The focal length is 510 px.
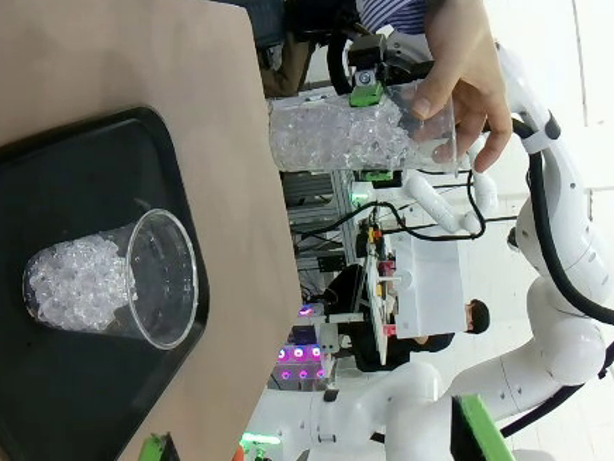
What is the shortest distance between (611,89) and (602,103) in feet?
0.464

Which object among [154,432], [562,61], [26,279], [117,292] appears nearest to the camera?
[117,292]

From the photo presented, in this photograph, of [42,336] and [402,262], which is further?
[402,262]

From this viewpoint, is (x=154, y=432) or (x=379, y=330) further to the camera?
(x=379, y=330)

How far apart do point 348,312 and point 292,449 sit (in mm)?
2035

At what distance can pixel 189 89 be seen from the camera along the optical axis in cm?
61.5

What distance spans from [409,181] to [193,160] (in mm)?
2086

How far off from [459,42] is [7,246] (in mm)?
354

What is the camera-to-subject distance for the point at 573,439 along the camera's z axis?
2.654m

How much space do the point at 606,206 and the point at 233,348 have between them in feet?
12.948

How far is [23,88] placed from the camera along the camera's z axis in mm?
336

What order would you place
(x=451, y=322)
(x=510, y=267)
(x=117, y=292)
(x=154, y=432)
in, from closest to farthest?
1. (x=117, y=292)
2. (x=154, y=432)
3. (x=451, y=322)
4. (x=510, y=267)

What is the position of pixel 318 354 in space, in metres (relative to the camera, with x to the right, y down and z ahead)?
(0.075, 0.764, 3.073)

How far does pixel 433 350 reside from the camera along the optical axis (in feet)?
10.825

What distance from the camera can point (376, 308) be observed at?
281.7cm

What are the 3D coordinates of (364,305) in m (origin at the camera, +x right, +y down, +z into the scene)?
(0.341, 0.441, 2.988)

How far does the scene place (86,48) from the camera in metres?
0.411

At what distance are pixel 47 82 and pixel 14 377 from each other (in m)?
0.228

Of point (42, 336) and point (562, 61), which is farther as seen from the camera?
point (562, 61)

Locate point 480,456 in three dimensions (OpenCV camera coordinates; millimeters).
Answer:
(42, 53, 108)

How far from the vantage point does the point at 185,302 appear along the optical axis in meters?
0.357

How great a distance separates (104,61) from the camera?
0.441m

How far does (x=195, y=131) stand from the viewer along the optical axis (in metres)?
0.624
